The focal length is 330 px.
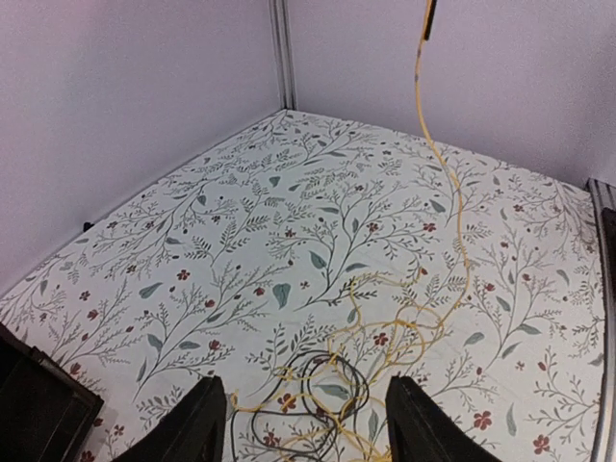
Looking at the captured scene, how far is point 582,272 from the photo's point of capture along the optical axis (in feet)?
1.034

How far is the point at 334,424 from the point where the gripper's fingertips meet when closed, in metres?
0.178

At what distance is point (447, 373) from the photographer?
0.837 feet

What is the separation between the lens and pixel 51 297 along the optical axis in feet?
1.143

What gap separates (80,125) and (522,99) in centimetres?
76.9

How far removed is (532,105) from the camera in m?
0.482

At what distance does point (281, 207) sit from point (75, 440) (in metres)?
0.378

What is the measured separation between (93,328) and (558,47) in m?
0.811

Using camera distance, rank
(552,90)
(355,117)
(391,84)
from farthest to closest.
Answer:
1. (355,117)
2. (391,84)
3. (552,90)

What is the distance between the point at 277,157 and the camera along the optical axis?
1.898 feet

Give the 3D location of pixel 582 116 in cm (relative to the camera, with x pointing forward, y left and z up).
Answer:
(42.9, -51.0, 20.1)

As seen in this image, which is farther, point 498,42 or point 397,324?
point 498,42

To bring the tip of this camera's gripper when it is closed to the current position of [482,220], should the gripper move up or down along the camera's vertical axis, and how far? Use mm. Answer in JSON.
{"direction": "up", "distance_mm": 60}

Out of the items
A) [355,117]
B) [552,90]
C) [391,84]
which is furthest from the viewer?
[355,117]

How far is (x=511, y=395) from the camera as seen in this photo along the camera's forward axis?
0.227 metres

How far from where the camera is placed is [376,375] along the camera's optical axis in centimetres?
26.4

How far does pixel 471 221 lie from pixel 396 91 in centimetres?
36.7

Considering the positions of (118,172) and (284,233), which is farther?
(118,172)

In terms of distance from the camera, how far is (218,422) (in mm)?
87

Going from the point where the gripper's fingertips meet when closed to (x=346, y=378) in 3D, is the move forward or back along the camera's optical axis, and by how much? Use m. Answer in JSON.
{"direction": "forward", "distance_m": 0.171}

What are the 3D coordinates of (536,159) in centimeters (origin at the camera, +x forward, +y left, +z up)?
(52.9, -45.7, 13.3)

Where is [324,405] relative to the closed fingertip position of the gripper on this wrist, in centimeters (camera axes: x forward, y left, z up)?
(15.3, -1.6, -9.8)

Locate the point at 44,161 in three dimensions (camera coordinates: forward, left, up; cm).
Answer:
(39.1, 40.2, 10.1)

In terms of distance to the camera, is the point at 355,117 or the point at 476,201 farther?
the point at 355,117

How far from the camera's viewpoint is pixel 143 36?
452mm

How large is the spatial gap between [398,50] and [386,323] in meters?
0.543

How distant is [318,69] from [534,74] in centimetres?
48.1
